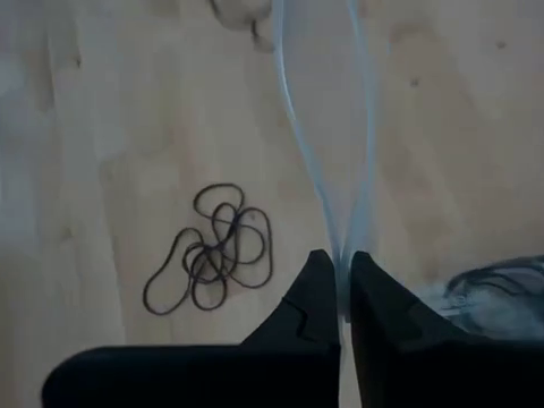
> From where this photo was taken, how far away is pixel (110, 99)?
15.8 in
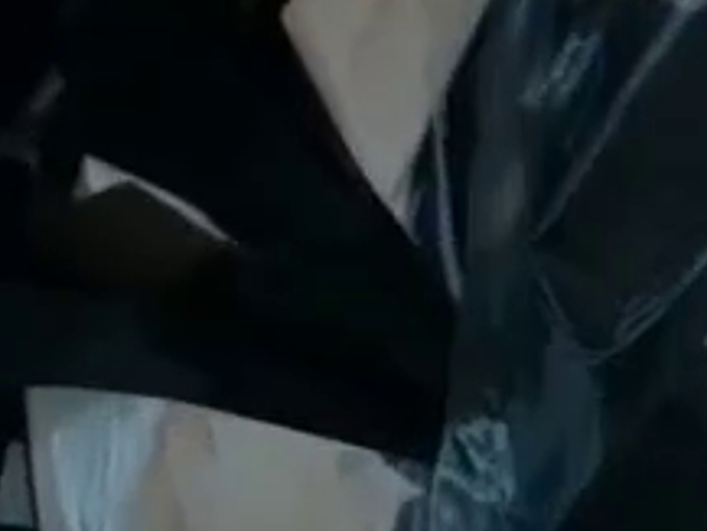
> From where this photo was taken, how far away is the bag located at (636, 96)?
5.9 in
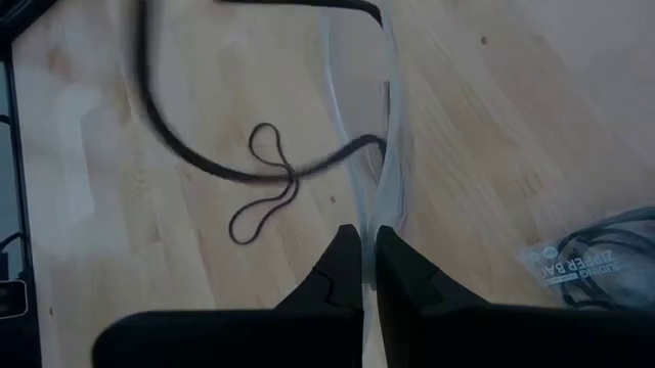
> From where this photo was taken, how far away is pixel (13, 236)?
16.9 in
